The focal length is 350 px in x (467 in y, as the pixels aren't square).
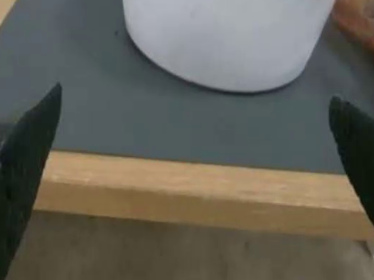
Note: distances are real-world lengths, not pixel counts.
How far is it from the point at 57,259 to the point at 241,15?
102.0 cm

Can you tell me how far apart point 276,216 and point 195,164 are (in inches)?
2.33

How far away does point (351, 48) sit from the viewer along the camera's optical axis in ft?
1.254

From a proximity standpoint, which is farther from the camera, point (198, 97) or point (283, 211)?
point (198, 97)

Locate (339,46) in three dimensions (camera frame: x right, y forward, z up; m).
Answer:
(0.165, 0.383, 0.078)

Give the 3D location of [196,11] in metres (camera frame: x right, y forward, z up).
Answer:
(0.007, 0.254, 0.072)

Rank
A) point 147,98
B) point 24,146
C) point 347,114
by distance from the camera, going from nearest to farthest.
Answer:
point 24,146 < point 347,114 < point 147,98

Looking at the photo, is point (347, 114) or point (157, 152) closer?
point (347, 114)

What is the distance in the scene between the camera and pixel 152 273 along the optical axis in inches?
43.77

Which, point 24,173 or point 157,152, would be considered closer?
point 24,173

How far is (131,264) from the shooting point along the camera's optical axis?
111.9cm

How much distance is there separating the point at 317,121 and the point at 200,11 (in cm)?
11.8

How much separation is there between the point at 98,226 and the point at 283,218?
102.3 centimetres

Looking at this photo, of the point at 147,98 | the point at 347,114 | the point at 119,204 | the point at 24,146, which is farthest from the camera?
the point at 147,98

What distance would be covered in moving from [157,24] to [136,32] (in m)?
0.036

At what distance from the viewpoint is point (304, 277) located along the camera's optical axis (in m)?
1.185

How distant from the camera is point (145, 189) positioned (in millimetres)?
220

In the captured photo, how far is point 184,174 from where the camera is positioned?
232 mm

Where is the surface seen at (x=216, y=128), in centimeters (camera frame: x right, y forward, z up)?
(2.2, 26.5, 0.7)

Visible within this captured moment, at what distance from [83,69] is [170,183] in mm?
119

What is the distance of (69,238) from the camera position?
3.733 ft

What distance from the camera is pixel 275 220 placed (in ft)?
0.778

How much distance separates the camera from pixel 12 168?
3.59 inches
